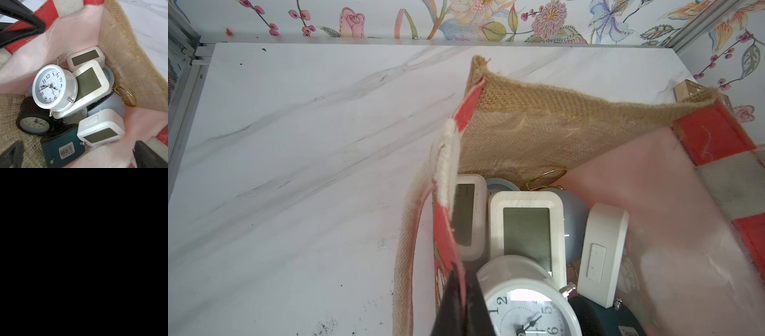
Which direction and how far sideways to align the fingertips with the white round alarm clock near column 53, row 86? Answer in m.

left 0.046

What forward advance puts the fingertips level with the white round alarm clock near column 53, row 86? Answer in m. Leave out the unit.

0.116

